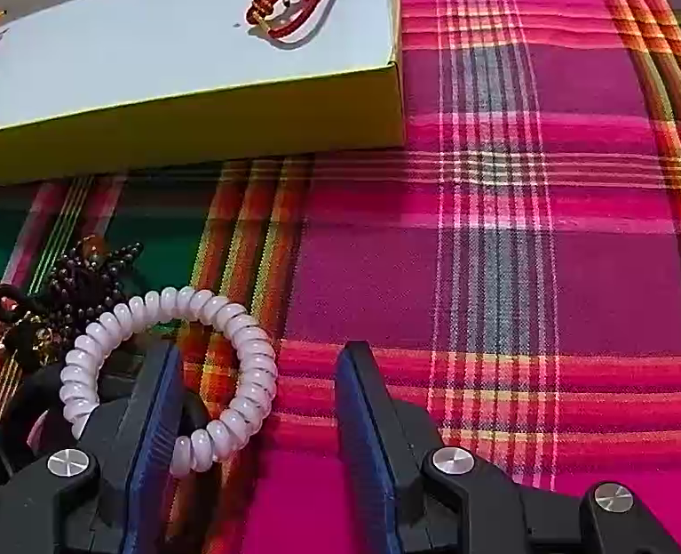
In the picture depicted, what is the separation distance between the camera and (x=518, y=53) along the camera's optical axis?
0.578ft

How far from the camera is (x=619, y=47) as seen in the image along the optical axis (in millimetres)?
171

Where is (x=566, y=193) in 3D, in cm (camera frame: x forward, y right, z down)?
(15.1, 6.7, -2.3)

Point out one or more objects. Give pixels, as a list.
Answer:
- pale pink spiral tie (257, 375)

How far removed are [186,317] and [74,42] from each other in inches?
6.82

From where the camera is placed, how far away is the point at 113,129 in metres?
0.16

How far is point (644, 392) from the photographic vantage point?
0.402 feet

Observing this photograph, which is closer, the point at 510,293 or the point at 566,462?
the point at 566,462

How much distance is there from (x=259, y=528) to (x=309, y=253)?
7.6cm

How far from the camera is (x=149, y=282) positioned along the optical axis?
159 mm

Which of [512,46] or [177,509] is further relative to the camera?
[512,46]

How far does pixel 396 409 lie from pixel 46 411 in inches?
4.20

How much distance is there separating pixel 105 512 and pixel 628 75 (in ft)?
0.64

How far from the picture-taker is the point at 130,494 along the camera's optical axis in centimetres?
7.5

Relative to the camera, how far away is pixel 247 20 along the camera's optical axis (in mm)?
206

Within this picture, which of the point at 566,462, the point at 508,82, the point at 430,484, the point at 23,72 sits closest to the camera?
the point at 430,484

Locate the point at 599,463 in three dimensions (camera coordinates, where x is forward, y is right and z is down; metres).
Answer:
(0.117, 0.064, 0.046)

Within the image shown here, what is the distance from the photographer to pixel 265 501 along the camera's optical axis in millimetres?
126
